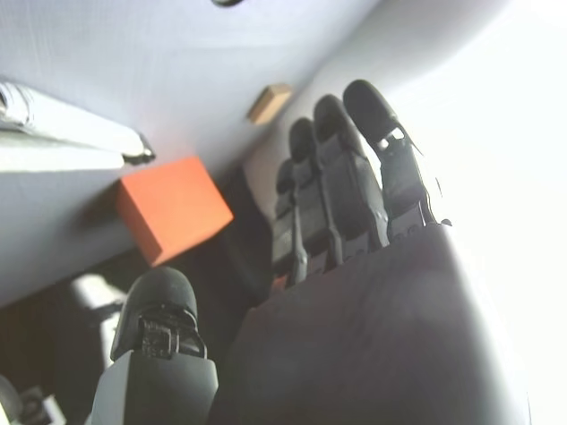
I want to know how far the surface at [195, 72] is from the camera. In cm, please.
roughly 26.5 cm
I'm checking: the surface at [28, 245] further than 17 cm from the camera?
yes
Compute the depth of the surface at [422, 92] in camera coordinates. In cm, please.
roughly 33.1 cm
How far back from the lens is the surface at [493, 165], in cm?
roughly 32.2 cm
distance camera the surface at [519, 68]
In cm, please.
roughly 27.5 cm
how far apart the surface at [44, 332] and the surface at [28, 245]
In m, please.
roughly 0.368 m
